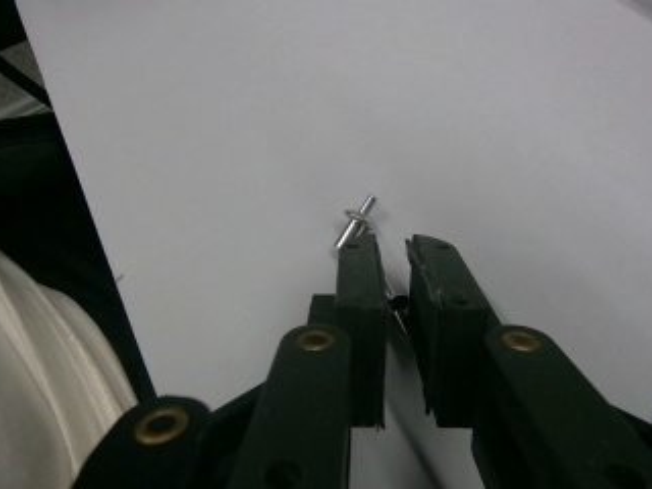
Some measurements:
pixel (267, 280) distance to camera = 123 millimetres
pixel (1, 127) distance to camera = 214 millimetres
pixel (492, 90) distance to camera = 140 millimetres
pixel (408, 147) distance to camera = 135 millimetres
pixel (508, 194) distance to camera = 122 millimetres
